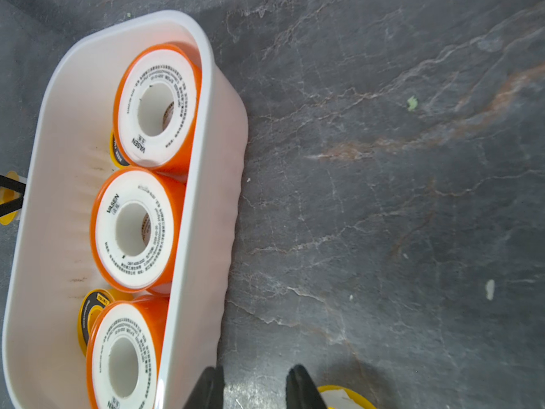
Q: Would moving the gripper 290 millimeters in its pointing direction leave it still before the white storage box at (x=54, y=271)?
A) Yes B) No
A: B
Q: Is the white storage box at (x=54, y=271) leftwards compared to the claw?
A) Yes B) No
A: A
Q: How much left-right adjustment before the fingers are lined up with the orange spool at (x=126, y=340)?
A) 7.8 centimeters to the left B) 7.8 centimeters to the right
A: A
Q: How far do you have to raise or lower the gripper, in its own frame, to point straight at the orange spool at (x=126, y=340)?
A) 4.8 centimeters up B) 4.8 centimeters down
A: B
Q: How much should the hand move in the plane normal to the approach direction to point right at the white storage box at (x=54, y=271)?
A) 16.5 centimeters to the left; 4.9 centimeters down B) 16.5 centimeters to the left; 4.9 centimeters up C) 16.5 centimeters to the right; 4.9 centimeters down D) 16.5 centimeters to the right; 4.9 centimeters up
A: A
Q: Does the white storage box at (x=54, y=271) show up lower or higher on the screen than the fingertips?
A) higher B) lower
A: A
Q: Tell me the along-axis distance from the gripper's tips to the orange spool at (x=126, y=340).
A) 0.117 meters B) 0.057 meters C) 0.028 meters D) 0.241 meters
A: B
